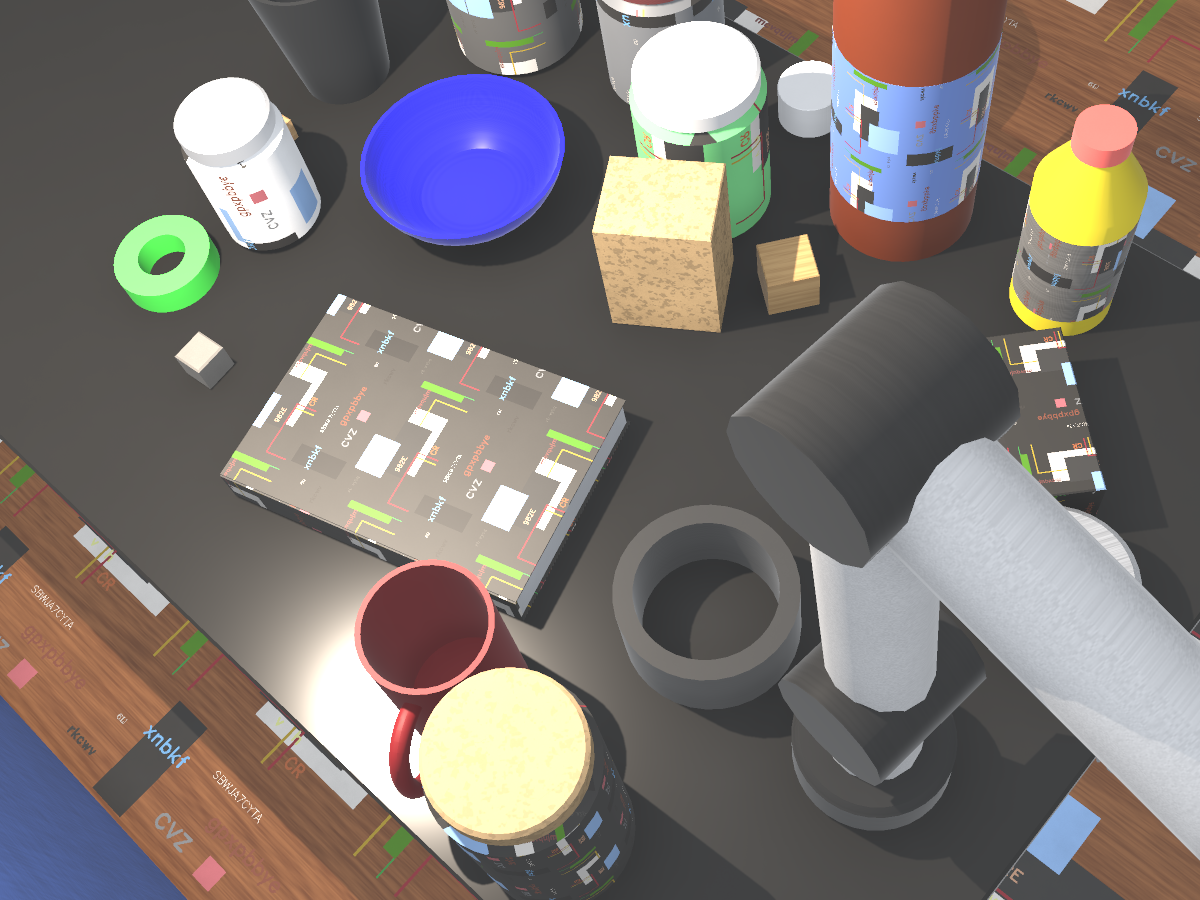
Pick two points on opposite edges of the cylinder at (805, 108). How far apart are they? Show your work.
Actual size ≈ 4.8 cm
Edge pixels: (805, 61), (805, 136)
Size in pixels = 136 - 61 = 75 px
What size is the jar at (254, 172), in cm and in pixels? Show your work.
Actual size ≈ 11.1 cm
Edge pixels: (202, 86), (295, 240)
Size in pixels = sqrt((295 - 202)^2 + (240 - 86)^2) = 180 px
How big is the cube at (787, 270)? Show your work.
Actual size ≈ 4.2 cm
Edge pixels: (781, 239), (796, 308)
Size in pixels = sqrt((796 - 781)^2 + (308 - 239)^2) = 71 px
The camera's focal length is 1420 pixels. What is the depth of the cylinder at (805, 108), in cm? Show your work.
Depth = focal length * actual size / size in pixels = 1420 * 4.8 / 75 = 90.9 cm
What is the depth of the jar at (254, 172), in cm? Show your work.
Depth = focal length * actual size / size in pixels = 1420 * 11.1 / 180 = 87.6 cm
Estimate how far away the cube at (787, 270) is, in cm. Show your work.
Depth = focal length * actual size / size in pixels = 1420 * 4.2 / 71 = 84.0 cm
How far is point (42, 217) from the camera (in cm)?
97.2
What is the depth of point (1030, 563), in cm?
42.0
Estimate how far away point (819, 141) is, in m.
0.915
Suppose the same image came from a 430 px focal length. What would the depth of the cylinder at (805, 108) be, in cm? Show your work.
Depth = focal length * actual size / size in pixels = 430 * 4.8 / 75 = 27.5 cm
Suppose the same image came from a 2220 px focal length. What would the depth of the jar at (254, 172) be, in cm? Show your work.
Depth = focal length * actual size / size in pixels = 2220 * 11.1 / 180 = 136.9 cm
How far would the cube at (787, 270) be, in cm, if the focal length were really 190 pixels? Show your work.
Depth = focal length * actual size / size in pixels = 190 * 4.2 / 71 = 11.2 cm
